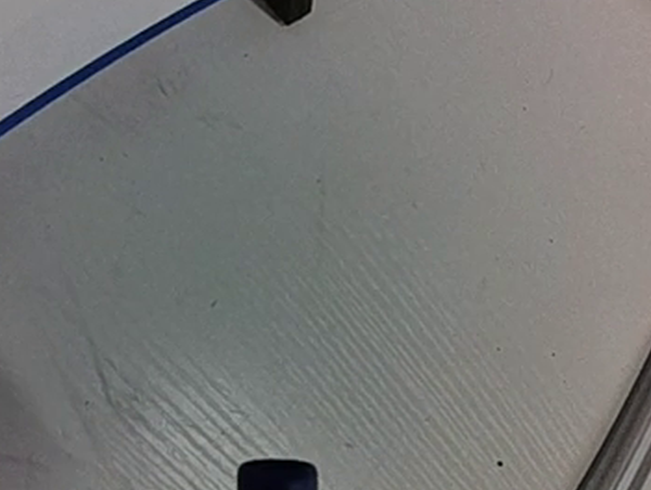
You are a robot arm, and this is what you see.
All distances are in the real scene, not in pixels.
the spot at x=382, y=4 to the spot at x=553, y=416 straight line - 19.9 centimeters.
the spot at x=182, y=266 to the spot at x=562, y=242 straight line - 18.5 centimeters.
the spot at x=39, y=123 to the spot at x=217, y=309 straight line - 8.5 centimeters.
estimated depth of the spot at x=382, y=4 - 26.5 centimeters.
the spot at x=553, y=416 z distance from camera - 26.8 centimeters.
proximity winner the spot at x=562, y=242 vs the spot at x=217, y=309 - The spot at x=217, y=309.
